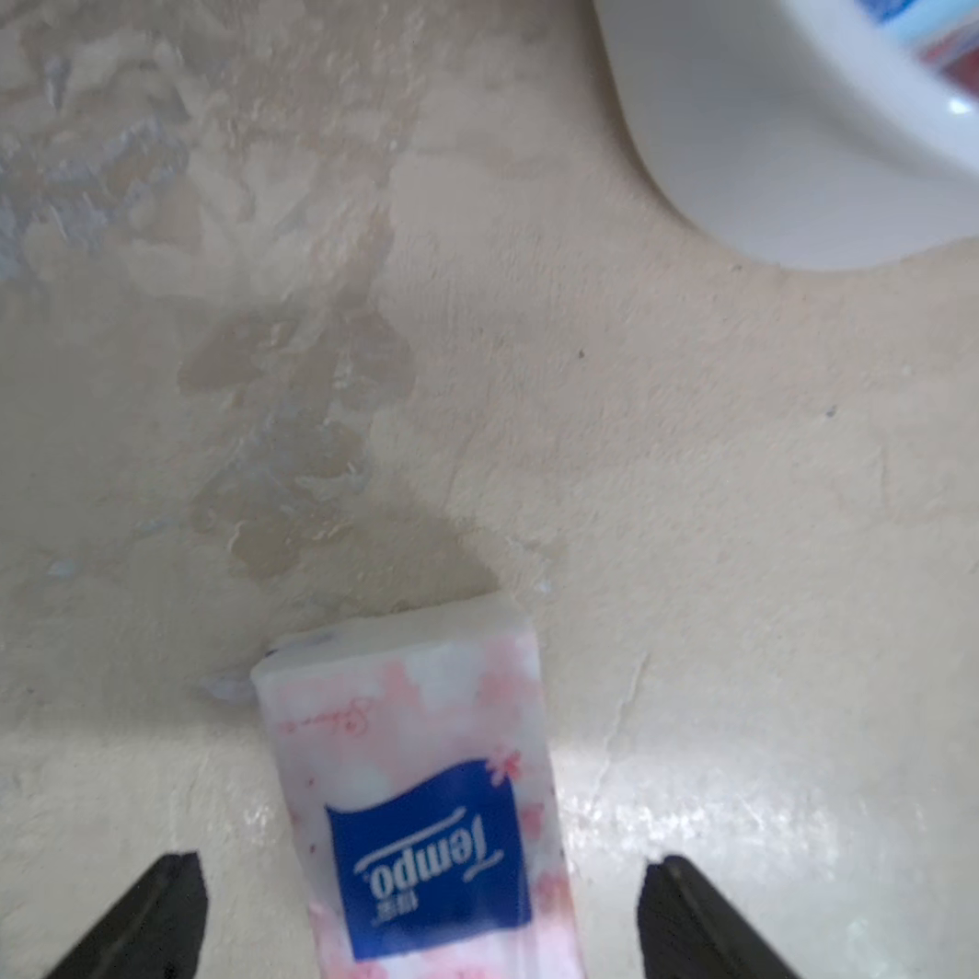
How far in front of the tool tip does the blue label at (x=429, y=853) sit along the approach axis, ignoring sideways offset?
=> For the fingertips to be even with the blue label at (x=429, y=853), the arm must advance 9 mm.
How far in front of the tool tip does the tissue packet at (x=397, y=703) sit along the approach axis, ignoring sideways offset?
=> For the fingertips to be even with the tissue packet at (x=397, y=703), the arm must advance 18 mm.
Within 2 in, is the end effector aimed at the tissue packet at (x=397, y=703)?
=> yep
